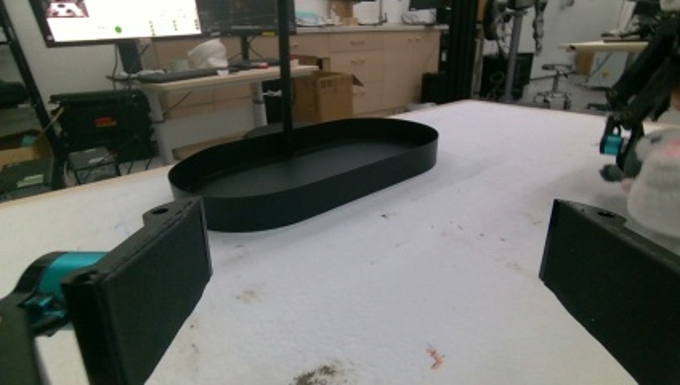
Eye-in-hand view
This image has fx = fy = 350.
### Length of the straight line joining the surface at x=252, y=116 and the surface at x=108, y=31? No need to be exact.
3 feet

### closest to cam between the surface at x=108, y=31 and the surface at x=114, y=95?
Should be the surface at x=108, y=31.

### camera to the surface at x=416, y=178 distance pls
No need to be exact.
I'd estimate 1 foot.

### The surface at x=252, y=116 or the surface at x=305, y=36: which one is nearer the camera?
I'd say the surface at x=252, y=116.

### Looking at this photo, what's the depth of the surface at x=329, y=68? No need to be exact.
Around 10 feet.

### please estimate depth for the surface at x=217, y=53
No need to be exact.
It's 6 feet away.

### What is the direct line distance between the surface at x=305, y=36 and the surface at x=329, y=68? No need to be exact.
It comes to 1 foot.

